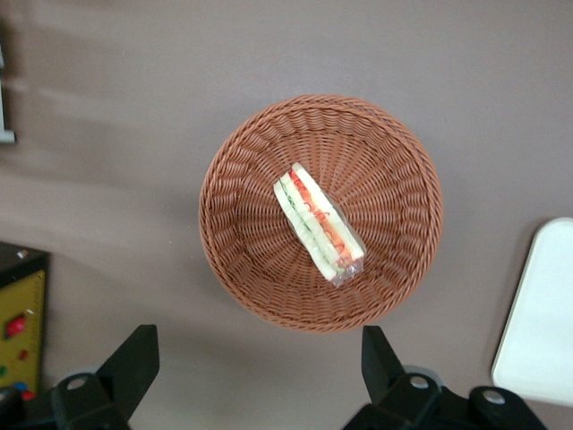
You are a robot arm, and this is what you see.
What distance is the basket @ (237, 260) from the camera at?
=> ~0.460 m
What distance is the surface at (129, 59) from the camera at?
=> ~0.443 m
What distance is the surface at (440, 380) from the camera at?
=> ~0.515 m
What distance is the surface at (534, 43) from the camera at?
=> ~0.421 m
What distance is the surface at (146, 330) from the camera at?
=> ~0.139 m
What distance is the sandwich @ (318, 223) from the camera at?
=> ~0.376 m
